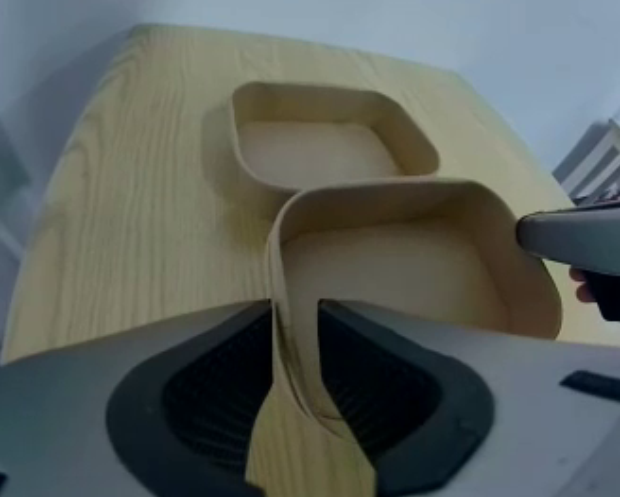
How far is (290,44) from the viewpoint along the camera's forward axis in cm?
33.2

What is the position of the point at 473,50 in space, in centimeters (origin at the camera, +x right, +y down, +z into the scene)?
(32.9, -35.9, 41.8)

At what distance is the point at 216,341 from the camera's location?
0.09 metres

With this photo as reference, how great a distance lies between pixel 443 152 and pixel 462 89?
23.8 cm

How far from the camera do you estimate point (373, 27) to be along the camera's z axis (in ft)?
1.15

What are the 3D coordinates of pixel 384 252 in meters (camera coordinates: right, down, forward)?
(0.043, 0.003, 0.168)

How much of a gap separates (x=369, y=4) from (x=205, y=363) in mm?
467

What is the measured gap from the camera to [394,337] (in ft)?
0.29

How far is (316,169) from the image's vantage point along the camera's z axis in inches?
9.07

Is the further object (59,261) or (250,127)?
(250,127)

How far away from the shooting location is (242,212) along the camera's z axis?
0.20m

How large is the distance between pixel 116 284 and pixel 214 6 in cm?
36.3

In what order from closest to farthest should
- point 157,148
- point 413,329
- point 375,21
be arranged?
point 413,329 → point 157,148 → point 375,21

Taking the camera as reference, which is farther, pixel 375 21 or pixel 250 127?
pixel 375 21

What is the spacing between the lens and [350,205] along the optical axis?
15.4 cm

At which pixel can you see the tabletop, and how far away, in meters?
[148,163], 0.188 meters

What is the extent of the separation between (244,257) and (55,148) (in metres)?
0.54

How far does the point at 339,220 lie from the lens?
0.521 feet
